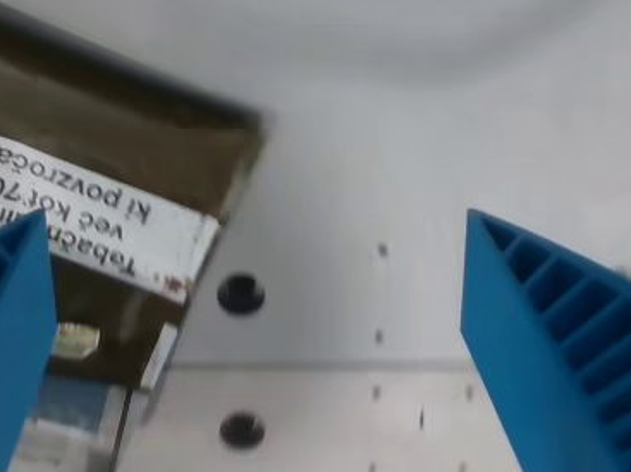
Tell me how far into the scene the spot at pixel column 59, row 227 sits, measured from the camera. Approximately 369mm
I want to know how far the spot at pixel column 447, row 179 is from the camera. Approximately 373mm
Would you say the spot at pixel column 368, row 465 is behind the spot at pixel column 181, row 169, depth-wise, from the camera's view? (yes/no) Yes
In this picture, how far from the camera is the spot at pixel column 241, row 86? Approximately 355mm
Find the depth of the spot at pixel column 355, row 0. Approximately 345mm
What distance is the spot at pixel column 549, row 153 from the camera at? Approximately 371mm
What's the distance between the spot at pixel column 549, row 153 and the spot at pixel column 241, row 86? Approximately 111mm
